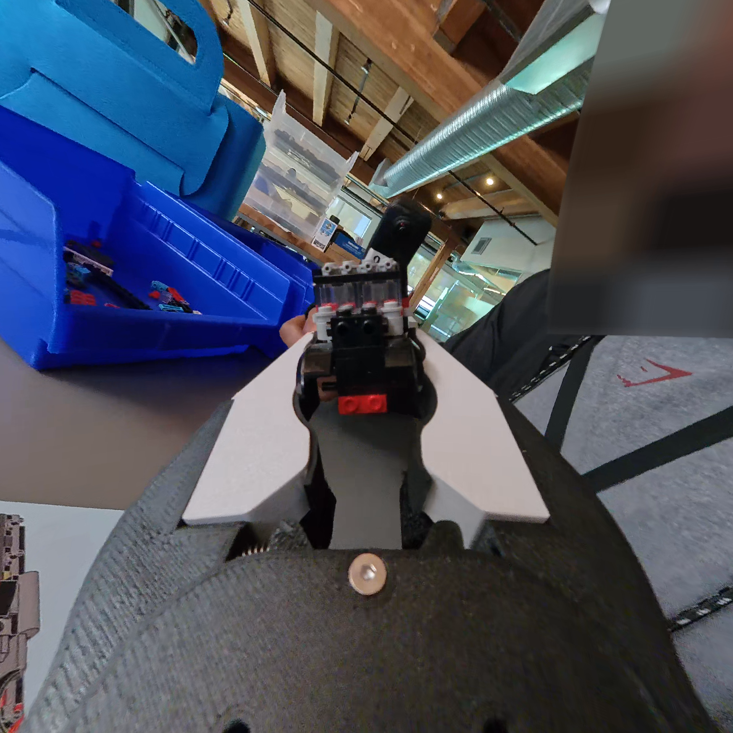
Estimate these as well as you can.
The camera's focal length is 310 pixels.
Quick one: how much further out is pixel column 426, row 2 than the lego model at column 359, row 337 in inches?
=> 108.5 inches.
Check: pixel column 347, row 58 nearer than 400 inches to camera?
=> Yes.
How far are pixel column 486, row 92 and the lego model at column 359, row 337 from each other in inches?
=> 125.4 inches.
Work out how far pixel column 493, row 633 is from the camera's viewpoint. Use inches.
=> 1.7 inches.
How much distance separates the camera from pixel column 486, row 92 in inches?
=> 92.1 inches.
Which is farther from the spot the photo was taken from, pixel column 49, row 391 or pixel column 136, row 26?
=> Pixel column 136, row 26.
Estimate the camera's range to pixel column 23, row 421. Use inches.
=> 6.2 inches.
